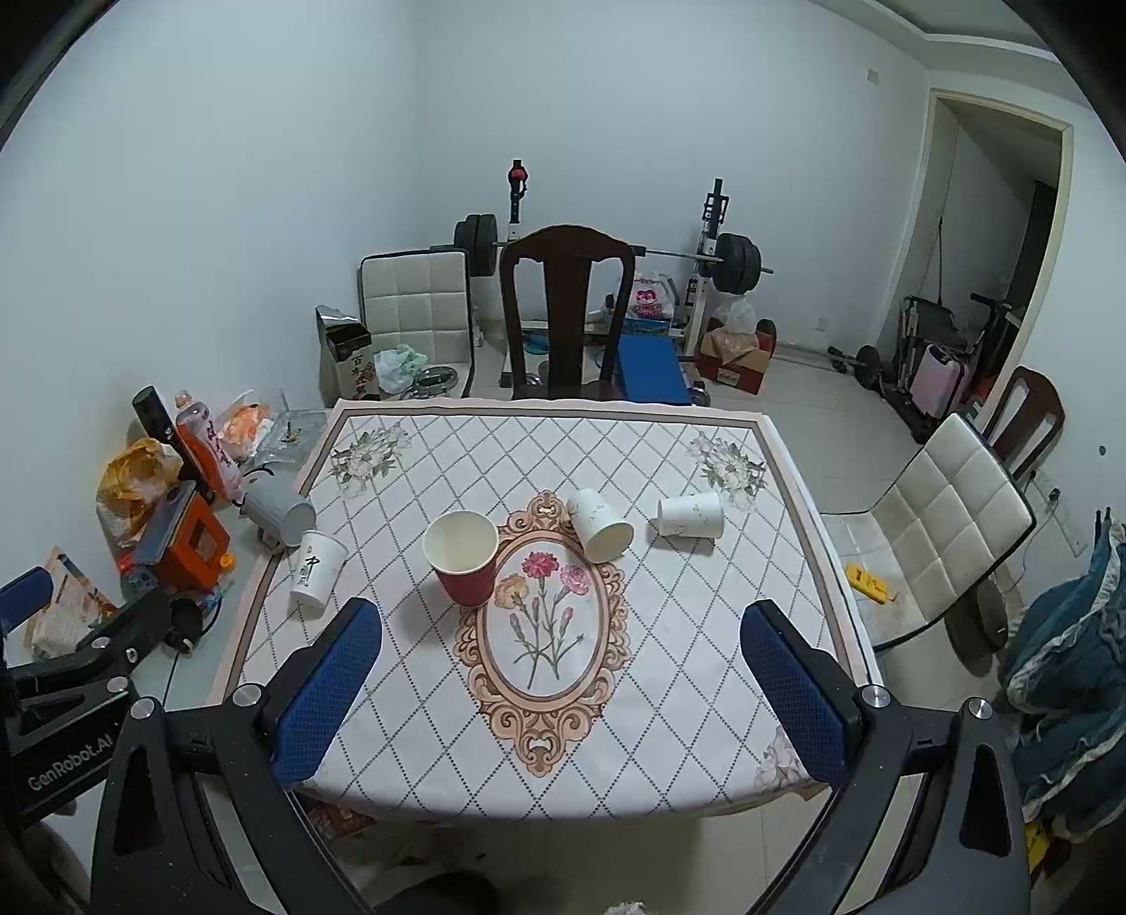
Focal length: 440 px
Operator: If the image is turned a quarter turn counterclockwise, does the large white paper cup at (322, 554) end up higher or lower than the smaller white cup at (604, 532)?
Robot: lower
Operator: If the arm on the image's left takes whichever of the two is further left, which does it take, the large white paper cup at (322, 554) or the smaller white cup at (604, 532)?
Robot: the large white paper cup
